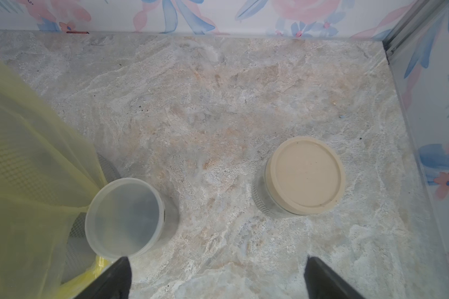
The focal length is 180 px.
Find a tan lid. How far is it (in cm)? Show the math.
Pixel: (305, 178)
Edges: (282, 207), (329, 148)
Apparent span = √((329 − 282)² + (207 − 148)²) = 75 px
Physical span ≈ 8.2 cm
Distance = focal length × physical span / apparent span = 180 × 8.2 / 75 = 19.7 cm
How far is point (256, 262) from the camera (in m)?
0.29
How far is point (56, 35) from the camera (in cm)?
42.0
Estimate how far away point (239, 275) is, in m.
0.28
